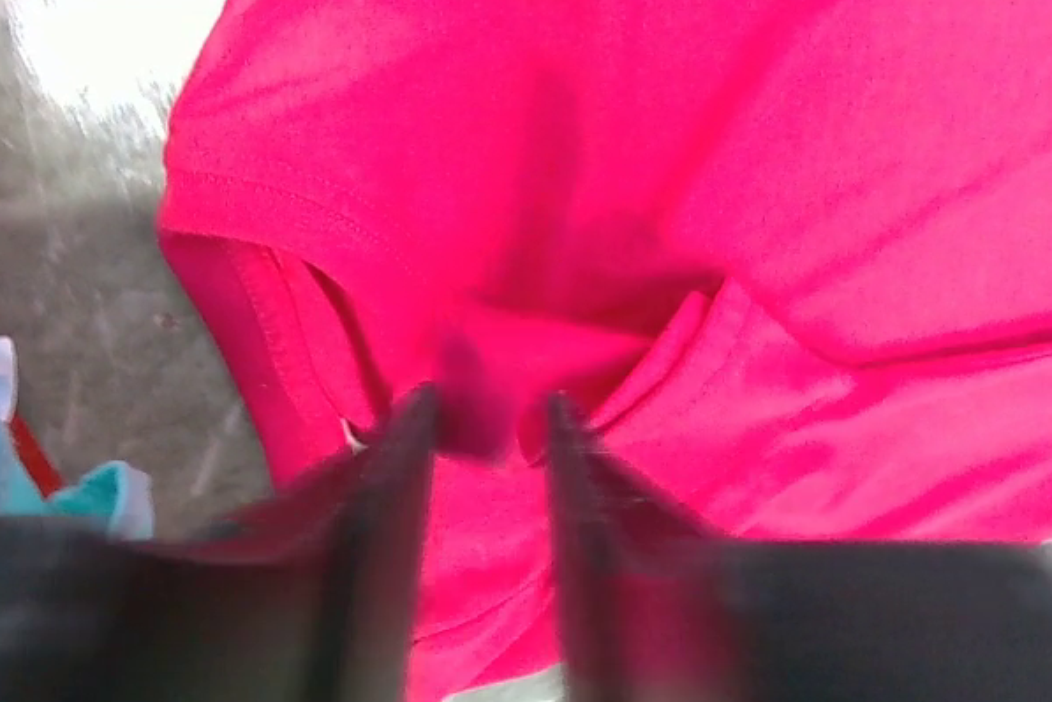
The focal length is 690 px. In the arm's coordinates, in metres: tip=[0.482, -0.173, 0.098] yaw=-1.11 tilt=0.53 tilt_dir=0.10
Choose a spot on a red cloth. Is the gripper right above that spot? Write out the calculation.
Red cloth: pixel (725, 164)
Spot straight below the gripper: (452, 289)
Gap right in the image ≈ 0.088 m
Gap up in the image ≈ 0.037 m
Image right, in the arm's axes = (cos(yaw), sin(yaw)) = (cos(-1.11), sin(-1.11)) = (0.445, -0.896)
Image up, in the arm's axes = (-sin(yaw), cos(yaw)) = (0.896, 0.445)
Move = gap right × image right + gap up × image up = 0.088 × (0.445, -0.896) + 0.037 × (0.896, 0.445) = (0.072, -0.062) m
Target = tip + move = (0.482, -0.173) + (0.072, -0.062) = (0.554, -0.235) m
Length of the move = √(0.072² + (-0.062)²) = 0.095 m
Lined up (within 0.02 m)? 0.095 ≥ 0.02, so no
